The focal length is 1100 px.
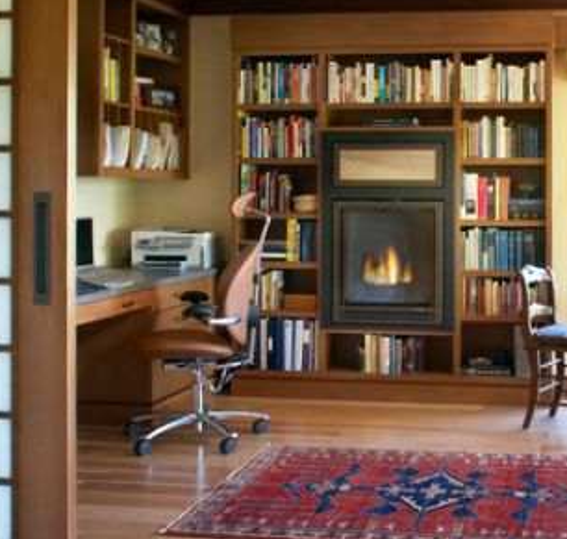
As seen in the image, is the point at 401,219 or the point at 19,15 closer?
the point at 19,15

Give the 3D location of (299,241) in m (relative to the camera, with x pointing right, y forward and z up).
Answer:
(0.10, 7.04, 0.18)

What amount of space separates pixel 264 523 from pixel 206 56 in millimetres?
3900

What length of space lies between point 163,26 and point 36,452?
454cm

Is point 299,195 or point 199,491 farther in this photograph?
point 299,195

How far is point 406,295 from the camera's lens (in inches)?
269

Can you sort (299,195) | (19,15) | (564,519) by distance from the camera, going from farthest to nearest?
(299,195) > (564,519) > (19,15)

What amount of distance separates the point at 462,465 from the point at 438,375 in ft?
5.83

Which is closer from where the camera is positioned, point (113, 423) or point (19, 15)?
point (19, 15)

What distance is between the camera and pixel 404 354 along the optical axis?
6.89 m

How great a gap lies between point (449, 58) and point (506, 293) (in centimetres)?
152

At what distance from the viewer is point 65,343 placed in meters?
3.06

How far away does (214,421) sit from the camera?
573 cm

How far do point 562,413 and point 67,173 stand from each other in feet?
13.3

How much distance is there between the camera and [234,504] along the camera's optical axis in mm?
4438

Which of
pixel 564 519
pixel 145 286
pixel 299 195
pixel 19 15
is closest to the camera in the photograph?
pixel 19 15

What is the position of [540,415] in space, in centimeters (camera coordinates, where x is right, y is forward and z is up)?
(145, 620, -83)

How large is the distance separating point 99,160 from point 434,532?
117 inches

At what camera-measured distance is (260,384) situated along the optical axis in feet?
22.9

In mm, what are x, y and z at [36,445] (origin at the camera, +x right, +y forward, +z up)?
(-675, 3106, -480)

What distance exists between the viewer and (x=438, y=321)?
6.78 metres

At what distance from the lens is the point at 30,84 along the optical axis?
10.0 ft

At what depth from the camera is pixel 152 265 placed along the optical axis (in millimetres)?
6793
